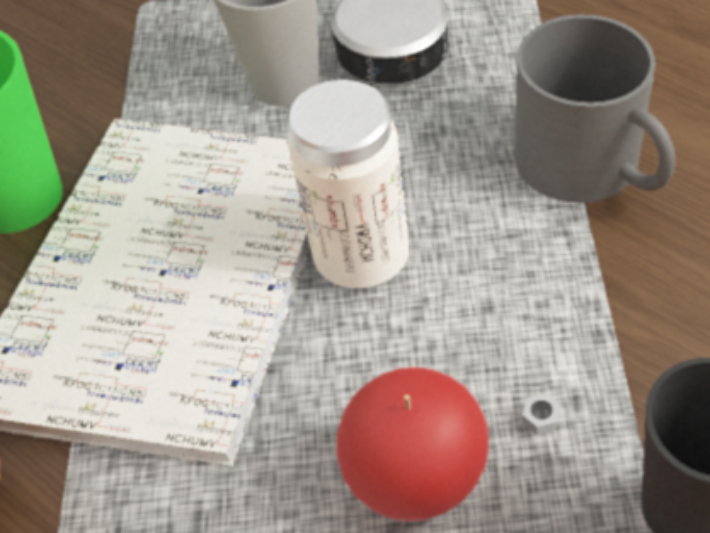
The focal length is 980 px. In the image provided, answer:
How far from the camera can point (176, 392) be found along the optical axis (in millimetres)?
565

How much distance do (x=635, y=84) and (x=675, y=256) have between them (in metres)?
0.118

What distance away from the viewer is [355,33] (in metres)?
0.714

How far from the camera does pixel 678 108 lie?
0.685 metres

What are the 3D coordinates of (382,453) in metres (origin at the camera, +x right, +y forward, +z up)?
(0.014, 0.470, -0.090)

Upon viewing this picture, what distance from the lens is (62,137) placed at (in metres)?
0.727

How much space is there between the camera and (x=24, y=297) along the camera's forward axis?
0.619m

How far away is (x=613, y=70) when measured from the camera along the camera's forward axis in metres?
0.643

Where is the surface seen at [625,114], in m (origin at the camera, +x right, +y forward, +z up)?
(0.165, 0.583, 0.093)

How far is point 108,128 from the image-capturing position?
2.390 ft

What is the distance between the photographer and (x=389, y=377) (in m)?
0.496

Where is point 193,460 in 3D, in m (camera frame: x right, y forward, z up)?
(-0.087, 0.555, -0.107)

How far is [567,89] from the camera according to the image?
2.198 feet
